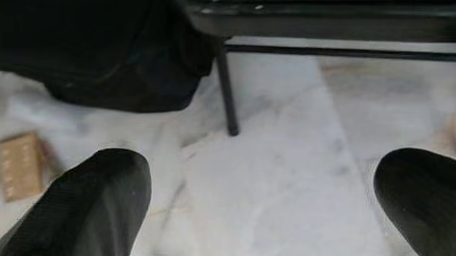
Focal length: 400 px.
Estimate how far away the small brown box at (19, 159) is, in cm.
88.0
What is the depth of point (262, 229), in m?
0.719
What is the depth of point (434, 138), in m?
0.695
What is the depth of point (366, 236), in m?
0.678
